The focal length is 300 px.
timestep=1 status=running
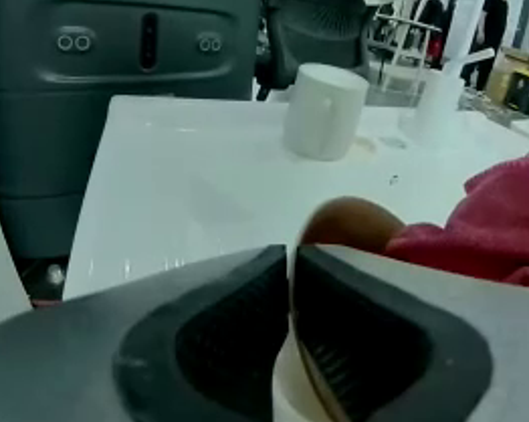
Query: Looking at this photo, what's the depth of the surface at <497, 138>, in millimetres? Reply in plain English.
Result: Close to 508 mm.
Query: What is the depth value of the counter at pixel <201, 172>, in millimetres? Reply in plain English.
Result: The camera is 276 mm from the counter at pixel <201, 172>.
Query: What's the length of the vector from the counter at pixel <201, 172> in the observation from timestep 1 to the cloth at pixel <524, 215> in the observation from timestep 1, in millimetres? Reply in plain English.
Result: Best guess: 240 mm.
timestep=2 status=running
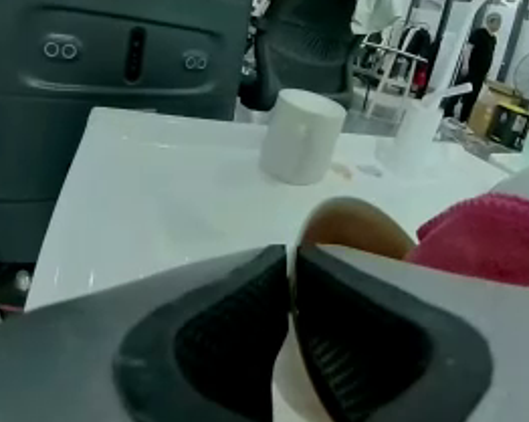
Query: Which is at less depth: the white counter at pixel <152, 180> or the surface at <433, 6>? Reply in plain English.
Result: The white counter at pixel <152, 180>.
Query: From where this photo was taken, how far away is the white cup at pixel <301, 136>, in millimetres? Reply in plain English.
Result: 313 mm.
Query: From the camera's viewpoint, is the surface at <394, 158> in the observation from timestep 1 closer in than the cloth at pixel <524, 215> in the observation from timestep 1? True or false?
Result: False.
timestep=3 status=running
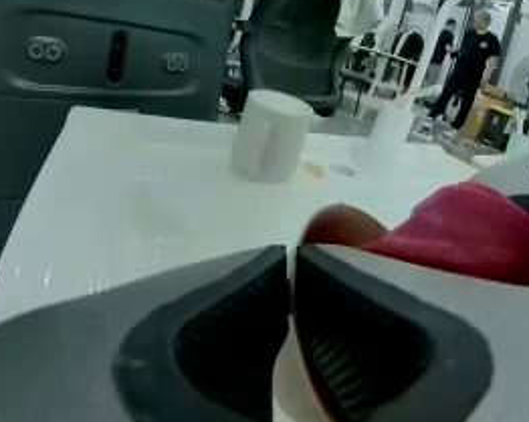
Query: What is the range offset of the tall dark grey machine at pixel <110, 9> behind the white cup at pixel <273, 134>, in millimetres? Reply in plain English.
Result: 57 mm behind.
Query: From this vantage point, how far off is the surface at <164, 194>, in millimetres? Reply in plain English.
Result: Its depth is about 293 mm.
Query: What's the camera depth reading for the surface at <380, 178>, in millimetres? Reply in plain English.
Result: I'd say 477 mm.
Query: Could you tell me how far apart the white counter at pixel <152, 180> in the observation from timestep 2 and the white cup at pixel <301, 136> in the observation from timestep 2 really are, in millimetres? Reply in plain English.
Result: Looks like 156 mm.
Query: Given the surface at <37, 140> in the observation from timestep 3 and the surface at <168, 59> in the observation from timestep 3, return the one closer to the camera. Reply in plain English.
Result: That would be the surface at <37, 140> in the observation from timestep 3.
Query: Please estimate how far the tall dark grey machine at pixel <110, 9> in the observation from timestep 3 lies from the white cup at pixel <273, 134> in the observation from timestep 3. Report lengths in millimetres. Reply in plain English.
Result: That's roughly 349 mm.
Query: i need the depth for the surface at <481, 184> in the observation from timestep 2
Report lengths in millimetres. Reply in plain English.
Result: Close to 499 mm.
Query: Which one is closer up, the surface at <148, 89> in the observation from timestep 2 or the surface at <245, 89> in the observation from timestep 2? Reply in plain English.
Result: The surface at <148, 89> in the observation from timestep 2 is the nearer one.
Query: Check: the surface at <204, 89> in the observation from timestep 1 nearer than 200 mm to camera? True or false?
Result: False.
